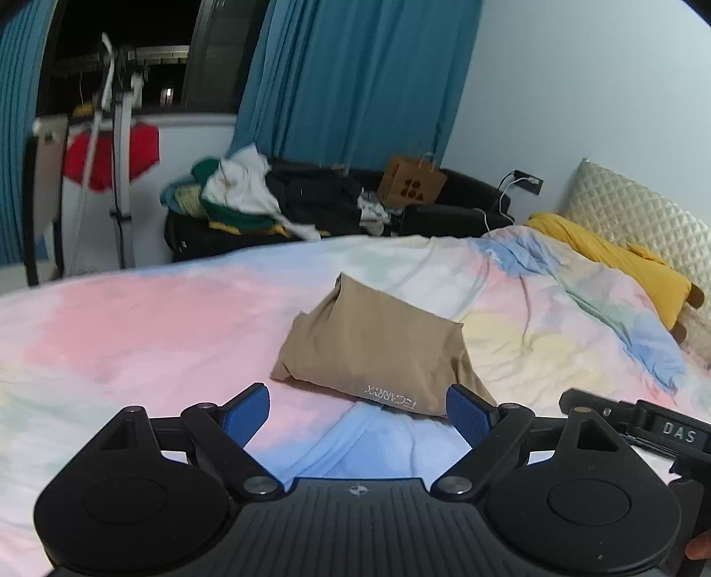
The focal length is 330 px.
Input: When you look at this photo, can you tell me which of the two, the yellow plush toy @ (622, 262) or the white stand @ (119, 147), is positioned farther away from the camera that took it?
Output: yellow plush toy
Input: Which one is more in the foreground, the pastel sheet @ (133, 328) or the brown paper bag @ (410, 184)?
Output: pastel sheet
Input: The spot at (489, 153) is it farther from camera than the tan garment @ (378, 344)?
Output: yes
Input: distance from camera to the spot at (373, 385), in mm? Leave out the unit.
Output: 378
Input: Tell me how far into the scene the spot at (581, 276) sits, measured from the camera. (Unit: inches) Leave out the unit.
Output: 34.1
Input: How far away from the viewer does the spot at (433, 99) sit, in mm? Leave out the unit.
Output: 1682
